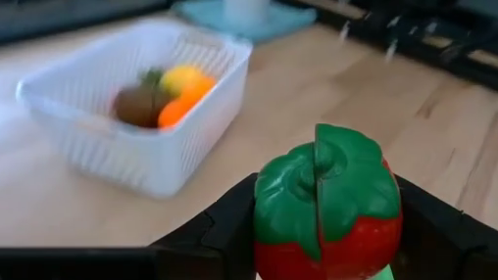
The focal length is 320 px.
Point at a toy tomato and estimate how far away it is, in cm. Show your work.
Pixel: (328, 205)
Edge pixels: (254, 213), (400, 213)
Size in pixels = 400 - 254 = 146 px
True size: about 3.6 cm
Distance from the camera = focal length * true size / size in pixels = 320 * 3.6 / 146 = 7.9 cm
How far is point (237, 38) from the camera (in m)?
0.565
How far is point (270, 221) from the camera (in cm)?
7.7
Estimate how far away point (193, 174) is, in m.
0.314
